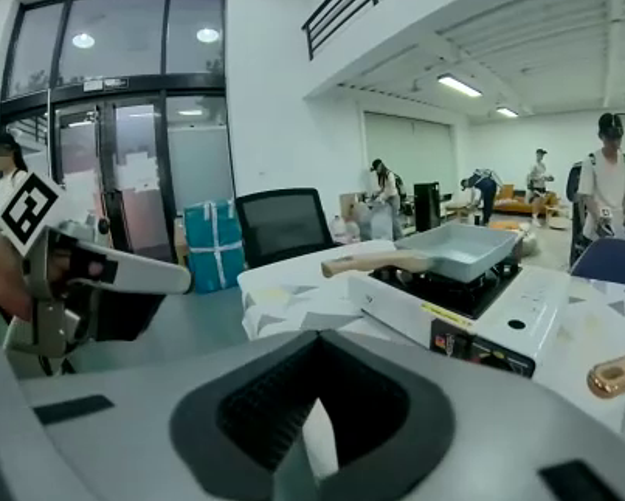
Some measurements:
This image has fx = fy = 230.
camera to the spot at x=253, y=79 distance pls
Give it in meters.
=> 2.766 meters
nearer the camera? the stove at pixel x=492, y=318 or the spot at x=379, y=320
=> the stove at pixel x=492, y=318
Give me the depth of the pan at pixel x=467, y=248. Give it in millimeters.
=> 440 millimeters
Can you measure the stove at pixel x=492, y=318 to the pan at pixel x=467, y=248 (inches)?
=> 9.0 inches
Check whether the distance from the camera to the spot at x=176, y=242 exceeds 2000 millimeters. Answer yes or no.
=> yes
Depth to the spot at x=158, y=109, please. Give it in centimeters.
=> 251.0 centimeters
